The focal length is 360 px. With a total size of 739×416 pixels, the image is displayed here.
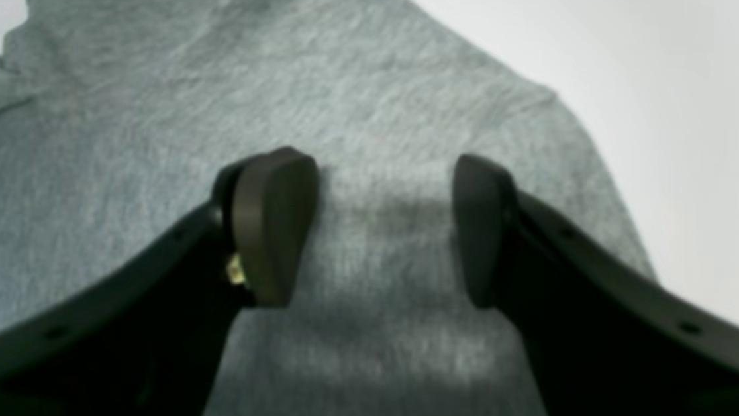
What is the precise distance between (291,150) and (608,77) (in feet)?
0.327

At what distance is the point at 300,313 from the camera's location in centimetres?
11.1

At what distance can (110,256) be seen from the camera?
125 mm

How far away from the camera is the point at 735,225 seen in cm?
9.8

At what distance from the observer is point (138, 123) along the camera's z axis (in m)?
0.132

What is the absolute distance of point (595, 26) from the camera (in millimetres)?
114

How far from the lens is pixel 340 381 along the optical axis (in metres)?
0.107

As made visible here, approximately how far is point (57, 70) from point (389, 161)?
137 millimetres

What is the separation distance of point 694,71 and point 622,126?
0.094 ft

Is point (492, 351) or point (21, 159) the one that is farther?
point (21, 159)

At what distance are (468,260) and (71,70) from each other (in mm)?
163

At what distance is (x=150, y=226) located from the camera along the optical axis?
12.5 cm

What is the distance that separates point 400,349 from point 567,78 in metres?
0.098

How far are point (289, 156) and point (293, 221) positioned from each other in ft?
0.054

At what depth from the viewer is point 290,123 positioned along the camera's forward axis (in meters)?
0.123

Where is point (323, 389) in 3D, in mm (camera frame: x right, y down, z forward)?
(-13, 53, 108)

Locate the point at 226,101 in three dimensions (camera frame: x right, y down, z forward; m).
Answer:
(-0.050, -0.037, 0.128)

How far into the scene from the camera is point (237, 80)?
129mm

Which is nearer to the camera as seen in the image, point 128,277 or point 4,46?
point 128,277

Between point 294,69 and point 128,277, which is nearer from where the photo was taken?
point 128,277

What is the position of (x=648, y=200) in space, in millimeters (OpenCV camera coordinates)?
(81, -2, 103)

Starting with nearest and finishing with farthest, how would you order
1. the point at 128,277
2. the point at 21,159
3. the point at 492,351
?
the point at 128,277 < the point at 492,351 < the point at 21,159

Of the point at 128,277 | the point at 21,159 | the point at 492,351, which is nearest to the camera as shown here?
the point at 128,277
